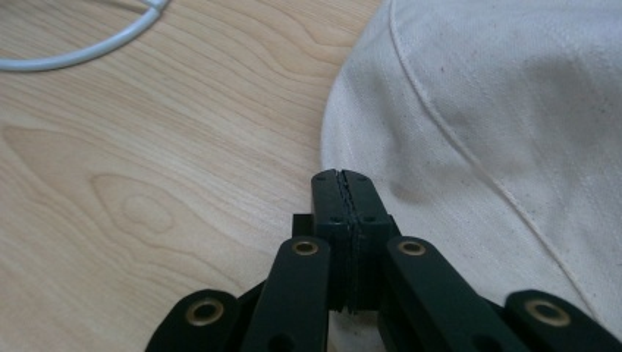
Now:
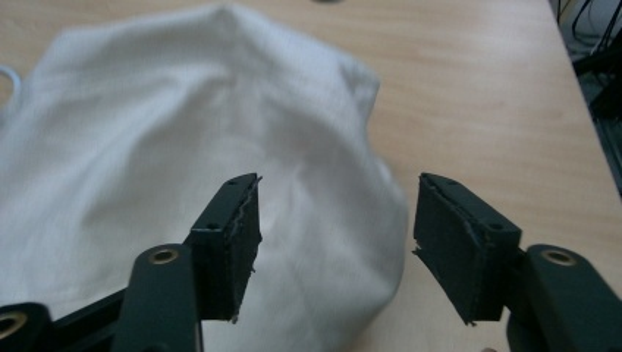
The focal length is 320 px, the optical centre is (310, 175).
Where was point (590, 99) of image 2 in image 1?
out of view
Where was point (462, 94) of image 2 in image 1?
out of view
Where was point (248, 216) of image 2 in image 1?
on the gripper
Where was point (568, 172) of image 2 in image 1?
out of view
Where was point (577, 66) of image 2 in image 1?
out of view
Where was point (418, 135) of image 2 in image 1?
out of view
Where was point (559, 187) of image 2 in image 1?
out of view
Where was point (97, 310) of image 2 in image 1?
on the gripper
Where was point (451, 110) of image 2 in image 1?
out of view
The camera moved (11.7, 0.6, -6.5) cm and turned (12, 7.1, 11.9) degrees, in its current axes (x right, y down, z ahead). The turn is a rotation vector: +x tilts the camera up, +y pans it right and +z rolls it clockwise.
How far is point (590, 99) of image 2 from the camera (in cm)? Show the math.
Same point in image 1: out of view, so can't triangulate
Depth: about 117.8 cm
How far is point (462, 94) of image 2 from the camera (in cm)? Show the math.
Same point in image 1: out of view, so can't triangulate
Depth: about 26.4 cm
